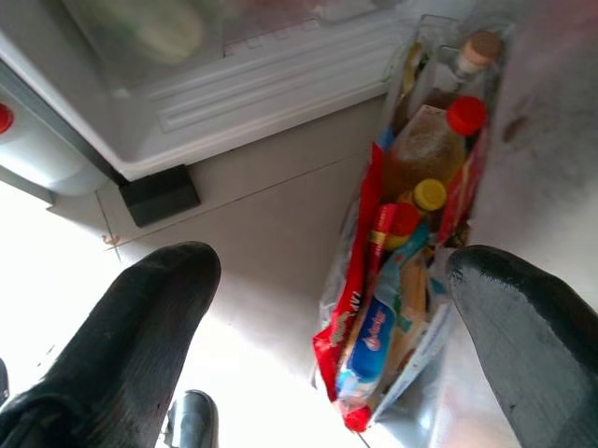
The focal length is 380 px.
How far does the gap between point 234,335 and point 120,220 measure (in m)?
0.273

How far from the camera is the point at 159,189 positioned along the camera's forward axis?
61.8 cm

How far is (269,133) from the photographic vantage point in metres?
0.657

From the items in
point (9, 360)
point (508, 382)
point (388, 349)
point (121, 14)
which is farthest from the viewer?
point (9, 360)

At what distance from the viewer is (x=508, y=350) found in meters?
0.077

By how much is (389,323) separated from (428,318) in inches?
1.43

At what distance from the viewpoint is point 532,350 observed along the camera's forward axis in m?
0.070

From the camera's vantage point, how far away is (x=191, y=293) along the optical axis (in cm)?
8.6

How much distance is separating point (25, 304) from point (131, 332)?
2.227 ft

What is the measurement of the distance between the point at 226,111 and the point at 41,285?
0.409m

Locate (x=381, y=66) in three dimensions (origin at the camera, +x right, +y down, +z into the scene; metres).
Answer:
(0.142, -0.273, 0.658)

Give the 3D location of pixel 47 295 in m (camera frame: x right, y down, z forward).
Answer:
(-0.408, 0.119, 0.596)

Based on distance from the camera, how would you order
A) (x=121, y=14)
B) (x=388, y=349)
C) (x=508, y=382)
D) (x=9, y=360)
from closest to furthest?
(x=508, y=382), (x=388, y=349), (x=121, y=14), (x=9, y=360)

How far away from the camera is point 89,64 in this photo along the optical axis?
0.487 metres

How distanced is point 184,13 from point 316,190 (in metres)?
0.343

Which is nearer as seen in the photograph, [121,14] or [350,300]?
[350,300]

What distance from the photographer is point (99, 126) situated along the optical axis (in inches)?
18.82

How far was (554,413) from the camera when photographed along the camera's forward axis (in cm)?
6.7

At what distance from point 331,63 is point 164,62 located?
0.269m

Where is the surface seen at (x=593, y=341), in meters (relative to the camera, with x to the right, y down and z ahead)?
(0.048, 0.019, 0.061)

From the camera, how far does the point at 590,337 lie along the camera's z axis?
0.202 feet

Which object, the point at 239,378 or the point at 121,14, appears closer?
the point at 121,14

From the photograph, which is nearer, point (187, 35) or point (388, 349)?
point (388, 349)
